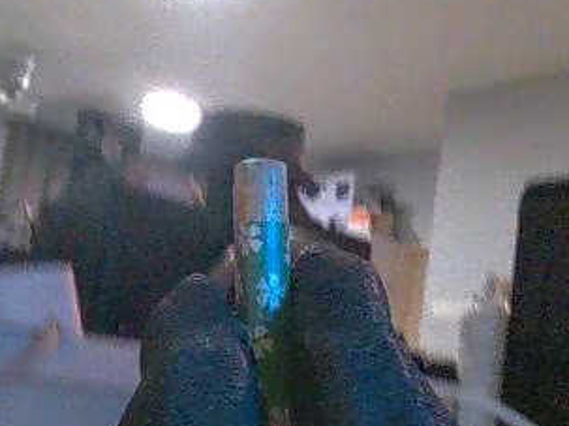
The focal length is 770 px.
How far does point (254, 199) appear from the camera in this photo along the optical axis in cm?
10.0

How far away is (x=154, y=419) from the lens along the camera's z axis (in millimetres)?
67

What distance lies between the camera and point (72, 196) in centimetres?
71.2

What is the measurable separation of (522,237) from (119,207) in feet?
1.137

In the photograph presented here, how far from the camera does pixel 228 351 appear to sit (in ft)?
0.249

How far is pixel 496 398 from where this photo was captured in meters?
0.642

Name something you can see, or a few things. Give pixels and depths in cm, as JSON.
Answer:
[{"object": "thin stick", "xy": [261, 261], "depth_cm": 9.4}]

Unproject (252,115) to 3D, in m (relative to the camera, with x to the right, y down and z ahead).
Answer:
(-0.036, -0.098, 0.778)

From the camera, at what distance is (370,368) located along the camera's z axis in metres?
0.071

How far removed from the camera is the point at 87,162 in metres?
0.769

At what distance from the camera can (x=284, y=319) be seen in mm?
89

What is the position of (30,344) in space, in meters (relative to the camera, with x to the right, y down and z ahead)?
(-0.168, 0.087, 0.477)
